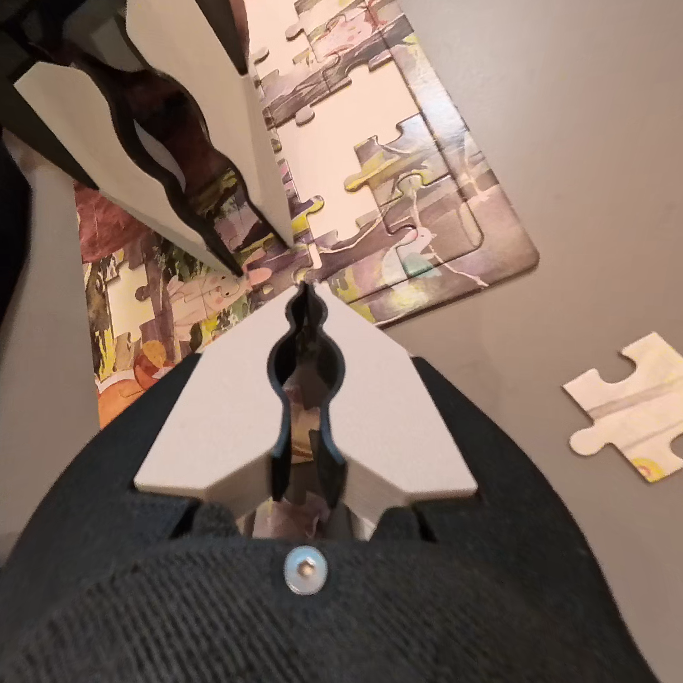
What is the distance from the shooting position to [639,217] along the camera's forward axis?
130 millimetres

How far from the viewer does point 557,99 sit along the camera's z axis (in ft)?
0.47

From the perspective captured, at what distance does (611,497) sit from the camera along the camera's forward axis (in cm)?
12.3

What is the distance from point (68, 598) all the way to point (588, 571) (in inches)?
2.91

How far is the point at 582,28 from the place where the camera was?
0.14 metres

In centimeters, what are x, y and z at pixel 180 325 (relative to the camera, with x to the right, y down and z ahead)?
(-8.4, -1.0, 17.8)

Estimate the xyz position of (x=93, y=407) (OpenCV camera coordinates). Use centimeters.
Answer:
(-13.6, 3.4, 18.8)

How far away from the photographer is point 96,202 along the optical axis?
0.690ft

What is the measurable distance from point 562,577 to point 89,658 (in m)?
0.06

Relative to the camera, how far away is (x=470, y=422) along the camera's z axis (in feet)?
0.27

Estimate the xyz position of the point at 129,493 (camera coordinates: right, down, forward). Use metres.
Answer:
(-0.037, 0.026, 0.062)

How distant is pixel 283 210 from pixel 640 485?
0.504ft

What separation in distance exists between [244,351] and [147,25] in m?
0.11

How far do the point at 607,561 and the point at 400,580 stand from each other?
0.10 m

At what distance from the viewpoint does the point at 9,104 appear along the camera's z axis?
11.2cm

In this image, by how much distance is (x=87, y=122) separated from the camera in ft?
0.39

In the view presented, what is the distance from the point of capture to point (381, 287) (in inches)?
5.96
